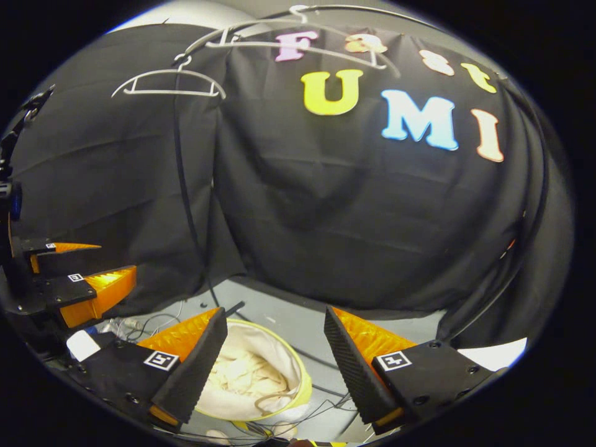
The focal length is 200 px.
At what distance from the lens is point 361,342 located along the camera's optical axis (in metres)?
0.093

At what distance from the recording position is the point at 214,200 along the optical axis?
1.040m

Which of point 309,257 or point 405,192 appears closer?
point 405,192

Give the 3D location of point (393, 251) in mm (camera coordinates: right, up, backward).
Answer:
(462, -149, -873)

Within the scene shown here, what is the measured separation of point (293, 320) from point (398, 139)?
1127mm

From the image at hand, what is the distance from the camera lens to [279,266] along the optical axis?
1130 millimetres

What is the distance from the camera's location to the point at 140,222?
791 mm

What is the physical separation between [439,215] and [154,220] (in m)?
1.399

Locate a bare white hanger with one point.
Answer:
[167,84]

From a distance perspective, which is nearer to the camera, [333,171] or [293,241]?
[333,171]

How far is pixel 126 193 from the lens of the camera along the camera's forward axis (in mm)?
665

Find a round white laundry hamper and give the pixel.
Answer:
[300,379]

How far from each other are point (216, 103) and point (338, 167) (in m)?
0.814

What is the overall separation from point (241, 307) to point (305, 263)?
1.596ft

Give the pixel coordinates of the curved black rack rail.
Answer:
[180, 162]

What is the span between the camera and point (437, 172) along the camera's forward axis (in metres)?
0.687

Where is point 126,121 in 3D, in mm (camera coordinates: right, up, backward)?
(-753, 542, -529)

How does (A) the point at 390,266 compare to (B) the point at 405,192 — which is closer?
(B) the point at 405,192

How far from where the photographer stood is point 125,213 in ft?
2.335

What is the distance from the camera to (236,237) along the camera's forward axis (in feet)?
3.793
